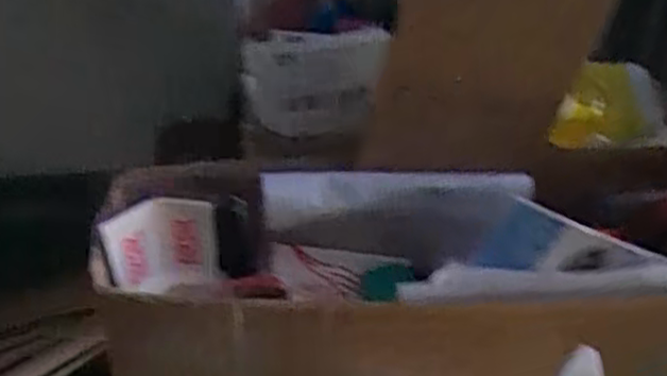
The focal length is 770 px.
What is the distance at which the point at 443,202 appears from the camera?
628mm

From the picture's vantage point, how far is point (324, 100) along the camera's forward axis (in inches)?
24.31

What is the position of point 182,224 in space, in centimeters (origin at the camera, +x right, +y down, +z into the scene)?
(-10.8, 2.7, 56.4)

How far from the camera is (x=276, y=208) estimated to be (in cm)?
63.1

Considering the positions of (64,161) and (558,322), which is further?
(64,161)

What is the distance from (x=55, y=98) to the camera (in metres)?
0.933

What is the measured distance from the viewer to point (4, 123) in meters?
0.950

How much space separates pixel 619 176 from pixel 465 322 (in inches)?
9.37

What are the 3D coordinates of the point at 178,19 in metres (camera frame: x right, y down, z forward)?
(-0.177, -0.192, 0.920)

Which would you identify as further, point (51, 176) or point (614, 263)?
point (51, 176)

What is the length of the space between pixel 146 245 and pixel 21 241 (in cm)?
49.3

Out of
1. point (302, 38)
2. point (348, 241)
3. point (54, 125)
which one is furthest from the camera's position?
point (54, 125)

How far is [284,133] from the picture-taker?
636mm

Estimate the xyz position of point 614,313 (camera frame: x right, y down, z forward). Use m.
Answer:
(0.204, 0.091, 0.547)

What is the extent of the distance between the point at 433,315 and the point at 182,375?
19.5 cm

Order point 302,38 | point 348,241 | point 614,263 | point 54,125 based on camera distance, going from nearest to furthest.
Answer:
1. point 614,263
2. point 302,38
3. point 348,241
4. point 54,125

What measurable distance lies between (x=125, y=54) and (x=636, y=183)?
59.4cm

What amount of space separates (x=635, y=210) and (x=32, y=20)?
25.63 inches

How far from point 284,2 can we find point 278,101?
186mm

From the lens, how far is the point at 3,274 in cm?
99.5

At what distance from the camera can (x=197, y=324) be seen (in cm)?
53.3

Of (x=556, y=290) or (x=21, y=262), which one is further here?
(x=21, y=262)

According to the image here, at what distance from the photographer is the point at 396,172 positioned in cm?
60.9
